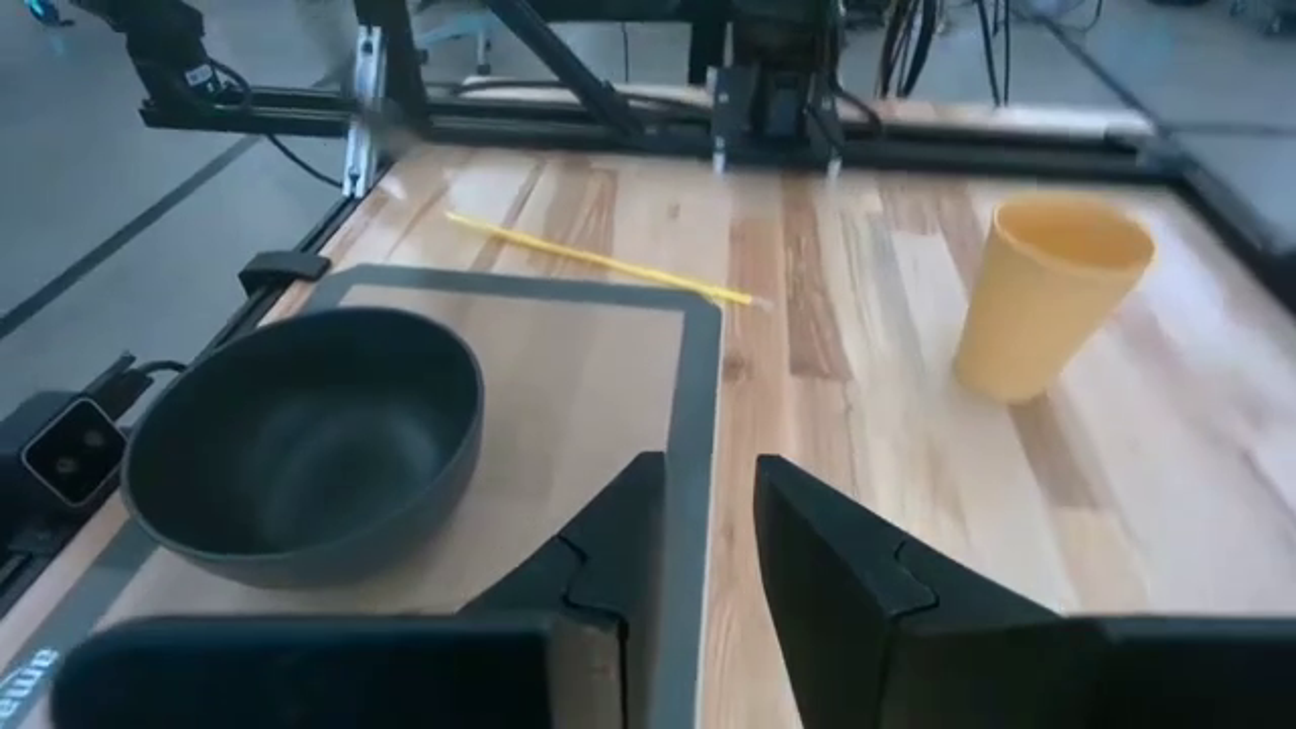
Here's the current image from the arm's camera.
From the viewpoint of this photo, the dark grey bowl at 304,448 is 34.4 cm away.
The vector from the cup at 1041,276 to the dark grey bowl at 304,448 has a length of 39.6 cm.
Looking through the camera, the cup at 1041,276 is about 33.6 cm away.
